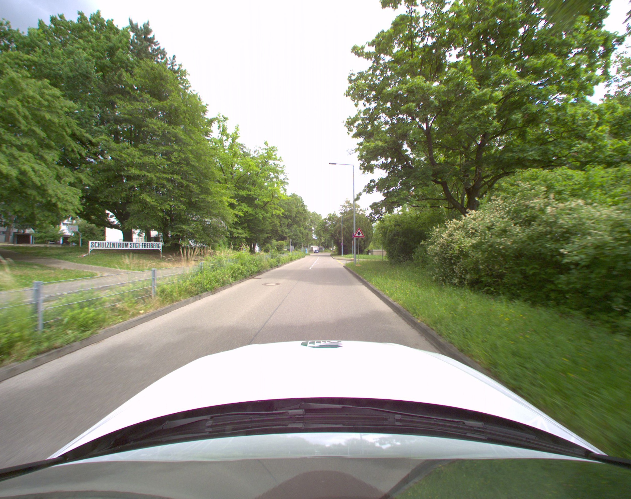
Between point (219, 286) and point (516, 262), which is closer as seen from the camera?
point (516, 262)

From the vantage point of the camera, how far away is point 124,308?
5.32 metres

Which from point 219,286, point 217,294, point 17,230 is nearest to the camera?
point 217,294

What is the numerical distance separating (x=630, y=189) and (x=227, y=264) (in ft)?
37.4

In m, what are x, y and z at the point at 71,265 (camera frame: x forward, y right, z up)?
(13.23, -12.86, -0.84)

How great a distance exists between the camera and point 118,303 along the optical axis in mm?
5292

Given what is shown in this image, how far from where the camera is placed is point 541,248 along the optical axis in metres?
5.33

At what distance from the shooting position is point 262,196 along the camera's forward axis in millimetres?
33682

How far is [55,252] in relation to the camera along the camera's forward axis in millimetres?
17134

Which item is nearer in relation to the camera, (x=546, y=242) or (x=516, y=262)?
(x=546, y=242)

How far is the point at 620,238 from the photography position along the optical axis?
3.97 metres

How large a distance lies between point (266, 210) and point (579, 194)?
3458 centimetres

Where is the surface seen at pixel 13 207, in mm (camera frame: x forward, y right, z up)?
(10405, -12520, 1705)

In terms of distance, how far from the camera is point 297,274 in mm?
14821

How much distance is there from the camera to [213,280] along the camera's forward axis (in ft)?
29.2

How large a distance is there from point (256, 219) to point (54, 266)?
22.4 m

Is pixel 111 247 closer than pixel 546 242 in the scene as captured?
No

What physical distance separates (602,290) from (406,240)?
41.0ft

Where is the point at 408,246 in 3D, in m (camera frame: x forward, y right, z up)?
(17.03, 6.38, 0.22)

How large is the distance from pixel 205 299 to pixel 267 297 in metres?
1.87

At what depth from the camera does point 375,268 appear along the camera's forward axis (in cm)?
1435

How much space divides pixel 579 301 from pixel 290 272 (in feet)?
43.5

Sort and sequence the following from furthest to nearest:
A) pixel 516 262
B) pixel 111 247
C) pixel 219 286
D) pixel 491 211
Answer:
pixel 111 247, pixel 219 286, pixel 491 211, pixel 516 262
